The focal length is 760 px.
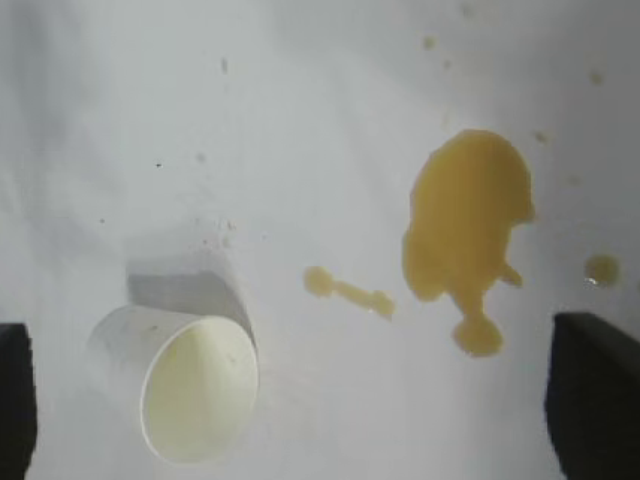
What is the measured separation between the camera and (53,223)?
512 millimetres

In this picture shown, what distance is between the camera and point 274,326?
1.247 feet

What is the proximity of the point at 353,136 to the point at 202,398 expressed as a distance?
0.191m

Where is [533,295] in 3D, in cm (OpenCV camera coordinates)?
(7.6, 1.9, 28.2)

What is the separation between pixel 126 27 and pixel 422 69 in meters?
0.193

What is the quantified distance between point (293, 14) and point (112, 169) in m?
0.175

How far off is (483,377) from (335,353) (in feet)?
0.246

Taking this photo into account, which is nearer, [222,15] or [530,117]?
[530,117]

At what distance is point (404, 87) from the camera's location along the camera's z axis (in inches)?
11.70

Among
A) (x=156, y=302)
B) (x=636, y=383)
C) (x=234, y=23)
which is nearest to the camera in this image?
(x=636, y=383)

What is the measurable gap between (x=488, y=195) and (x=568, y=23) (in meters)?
0.066

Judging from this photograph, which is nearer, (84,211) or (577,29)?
(577,29)

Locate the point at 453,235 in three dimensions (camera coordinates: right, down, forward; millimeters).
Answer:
(51, -2, 298)

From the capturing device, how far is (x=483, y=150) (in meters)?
0.281

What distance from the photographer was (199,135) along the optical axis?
15.18 inches

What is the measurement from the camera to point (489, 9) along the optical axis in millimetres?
267

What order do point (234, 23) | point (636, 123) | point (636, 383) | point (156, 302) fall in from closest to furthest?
point (636, 383) → point (636, 123) → point (234, 23) → point (156, 302)

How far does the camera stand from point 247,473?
42.0 cm

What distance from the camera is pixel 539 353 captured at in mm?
287

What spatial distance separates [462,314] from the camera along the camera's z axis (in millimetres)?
304

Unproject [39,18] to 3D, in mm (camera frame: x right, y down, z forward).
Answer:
(-176, -139, 464)

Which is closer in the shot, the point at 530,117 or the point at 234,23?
the point at 530,117
